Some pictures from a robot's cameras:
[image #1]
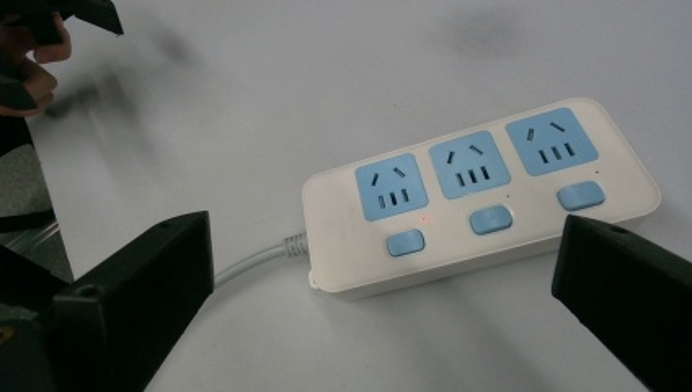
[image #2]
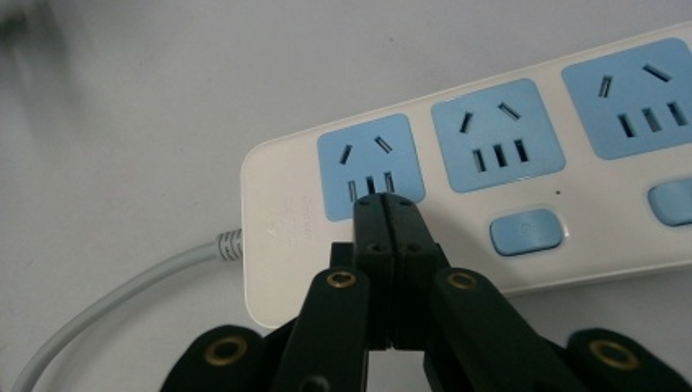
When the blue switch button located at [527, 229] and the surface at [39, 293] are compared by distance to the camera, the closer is the blue switch button located at [527, 229].
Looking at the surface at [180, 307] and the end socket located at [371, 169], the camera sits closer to the end socket located at [371, 169].
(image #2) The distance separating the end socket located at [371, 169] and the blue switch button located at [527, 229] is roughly 5.2 centimetres.
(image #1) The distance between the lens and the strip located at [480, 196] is 17.7 centimetres.
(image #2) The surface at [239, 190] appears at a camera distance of 17.1 centimetres.
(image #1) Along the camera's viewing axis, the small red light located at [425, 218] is 17.9 centimetres out.
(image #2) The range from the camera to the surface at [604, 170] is 10.1 centimetres.
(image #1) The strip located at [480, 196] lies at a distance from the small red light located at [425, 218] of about 2.9 centimetres.
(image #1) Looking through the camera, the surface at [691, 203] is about 17.6 centimetres away.
